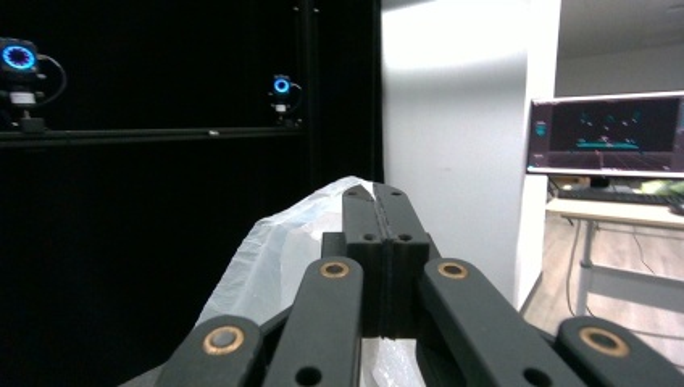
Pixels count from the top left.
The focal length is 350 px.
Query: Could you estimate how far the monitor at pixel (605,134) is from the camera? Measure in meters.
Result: 1.479 m
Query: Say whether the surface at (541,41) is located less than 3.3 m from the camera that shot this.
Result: yes
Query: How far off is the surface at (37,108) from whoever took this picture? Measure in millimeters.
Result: 960 mm
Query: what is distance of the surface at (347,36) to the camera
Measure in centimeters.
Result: 152.9 cm
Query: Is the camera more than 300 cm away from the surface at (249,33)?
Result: no
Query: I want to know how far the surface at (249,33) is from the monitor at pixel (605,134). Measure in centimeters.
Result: 155.5 cm
